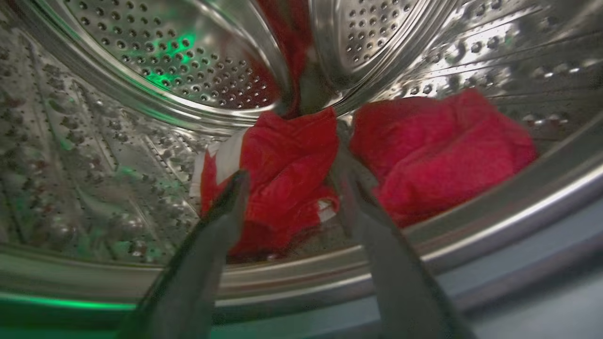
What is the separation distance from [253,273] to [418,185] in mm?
150

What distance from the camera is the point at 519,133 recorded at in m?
0.17

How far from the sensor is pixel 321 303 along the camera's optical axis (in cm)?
12.9

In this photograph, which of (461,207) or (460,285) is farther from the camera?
(461,207)

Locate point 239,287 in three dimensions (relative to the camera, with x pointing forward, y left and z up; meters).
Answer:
(0.128, 0.034, -0.069)

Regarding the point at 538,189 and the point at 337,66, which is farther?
the point at 337,66

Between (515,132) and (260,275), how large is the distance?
0.693 feet

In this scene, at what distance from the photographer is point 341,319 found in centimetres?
12.5

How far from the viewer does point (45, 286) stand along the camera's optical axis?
84 millimetres

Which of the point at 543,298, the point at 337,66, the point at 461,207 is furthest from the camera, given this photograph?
the point at 337,66

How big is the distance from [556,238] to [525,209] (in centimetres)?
2.2

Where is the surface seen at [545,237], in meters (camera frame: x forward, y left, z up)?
(0.114, -0.128, -0.038)

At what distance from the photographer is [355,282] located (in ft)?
0.44

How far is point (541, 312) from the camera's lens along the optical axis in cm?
9.8

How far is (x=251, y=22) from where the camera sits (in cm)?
30.6

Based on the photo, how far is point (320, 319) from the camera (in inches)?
4.90

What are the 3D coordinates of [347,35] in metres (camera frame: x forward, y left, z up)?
(0.326, -0.068, 0.182)

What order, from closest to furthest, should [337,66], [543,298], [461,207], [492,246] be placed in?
[543,298], [492,246], [461,207], [337,66]

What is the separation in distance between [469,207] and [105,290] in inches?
8.31

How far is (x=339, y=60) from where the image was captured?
350 mm

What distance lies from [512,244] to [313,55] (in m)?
0.32

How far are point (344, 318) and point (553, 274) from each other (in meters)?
0.10

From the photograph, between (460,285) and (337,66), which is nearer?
(460,285)
